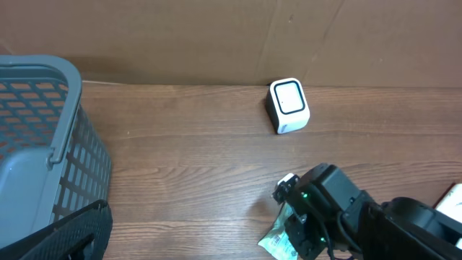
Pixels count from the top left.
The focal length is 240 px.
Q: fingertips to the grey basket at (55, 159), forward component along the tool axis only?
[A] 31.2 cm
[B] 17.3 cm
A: [B] 17.3 cm
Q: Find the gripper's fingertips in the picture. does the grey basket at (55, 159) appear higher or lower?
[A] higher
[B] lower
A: [A] higher
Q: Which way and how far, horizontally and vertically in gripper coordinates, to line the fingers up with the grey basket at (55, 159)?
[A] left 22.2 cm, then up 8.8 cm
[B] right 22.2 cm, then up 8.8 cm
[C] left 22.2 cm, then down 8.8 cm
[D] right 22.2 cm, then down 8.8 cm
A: [C] left 22.2 cm, then down 8.8 cm
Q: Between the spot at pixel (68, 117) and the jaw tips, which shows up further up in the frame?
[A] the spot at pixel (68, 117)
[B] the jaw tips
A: [A] the spot at pixel (68, 117)
